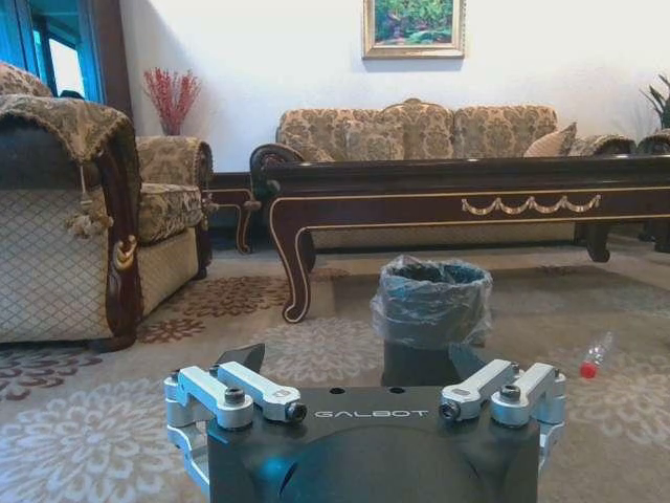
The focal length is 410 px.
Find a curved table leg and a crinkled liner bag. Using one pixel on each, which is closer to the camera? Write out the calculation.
Curved table leg: pixel (597, 231), depth ≈ 208.3 cm
Crinkled liner bag: pixel (429, 304), depth ≈ 79.5 cm
Comparison: 79.5 < 208.3
Closer to the camera: crinkled liner bag
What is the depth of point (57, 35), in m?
3.00
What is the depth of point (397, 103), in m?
3.28
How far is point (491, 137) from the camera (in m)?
3.01
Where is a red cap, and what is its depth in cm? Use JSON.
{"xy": [587, 369], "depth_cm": 91.4}
